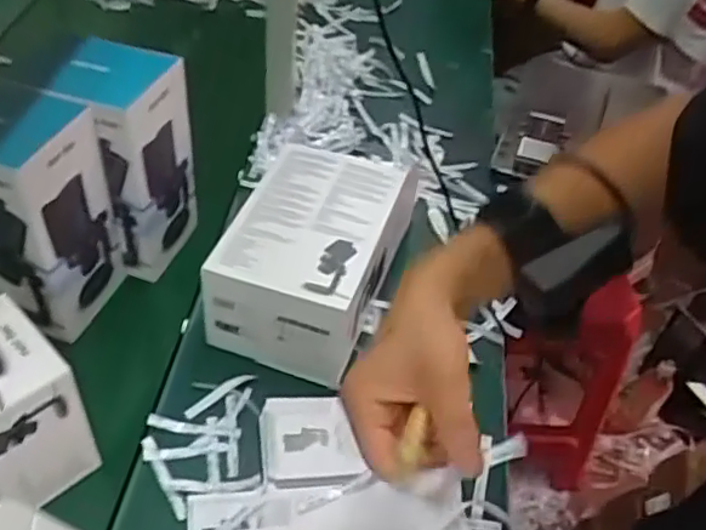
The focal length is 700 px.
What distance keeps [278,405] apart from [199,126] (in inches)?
37.16

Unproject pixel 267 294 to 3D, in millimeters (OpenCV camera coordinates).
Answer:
(-82, 28, 663)

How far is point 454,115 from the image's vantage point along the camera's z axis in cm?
115.9

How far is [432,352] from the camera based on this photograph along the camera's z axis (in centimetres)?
39.5

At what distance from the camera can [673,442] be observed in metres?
1.597

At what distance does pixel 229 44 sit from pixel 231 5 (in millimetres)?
69

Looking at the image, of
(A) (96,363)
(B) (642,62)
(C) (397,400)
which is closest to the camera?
(C) (397,400)

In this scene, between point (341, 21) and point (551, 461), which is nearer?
point (341, 21)

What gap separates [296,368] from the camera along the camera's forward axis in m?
0.720

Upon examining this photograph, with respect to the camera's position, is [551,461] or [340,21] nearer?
[340,21]

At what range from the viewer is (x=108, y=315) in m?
0.819

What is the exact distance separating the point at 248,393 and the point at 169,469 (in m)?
0.109

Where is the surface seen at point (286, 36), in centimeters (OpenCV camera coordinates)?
(-11.0, -37.2, 115.7)

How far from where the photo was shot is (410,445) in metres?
0.387

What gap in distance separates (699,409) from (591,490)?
0.334 meters

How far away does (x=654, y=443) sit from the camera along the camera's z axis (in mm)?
1604

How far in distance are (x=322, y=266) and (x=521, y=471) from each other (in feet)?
3.356

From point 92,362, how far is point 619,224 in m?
0.640

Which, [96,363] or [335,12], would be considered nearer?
[96,363]

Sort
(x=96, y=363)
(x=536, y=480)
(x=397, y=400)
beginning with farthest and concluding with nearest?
(x=536, y=480) → (x=96, y=363) → (x=397, y=400)

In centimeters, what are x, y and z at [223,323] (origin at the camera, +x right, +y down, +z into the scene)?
(-13.3, 6.0, 70.8)

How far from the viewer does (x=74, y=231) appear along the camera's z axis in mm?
672

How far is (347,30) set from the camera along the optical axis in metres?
1.227
